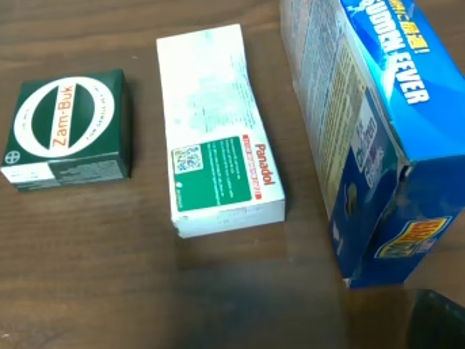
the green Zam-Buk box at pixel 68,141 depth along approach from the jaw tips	0.138 m.
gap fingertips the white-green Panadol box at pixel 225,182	0.110 m.
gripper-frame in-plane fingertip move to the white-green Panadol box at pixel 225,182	Right by 0.016 m, down by 0.021 m.
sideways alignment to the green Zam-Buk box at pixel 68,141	Left by 0.063 m.
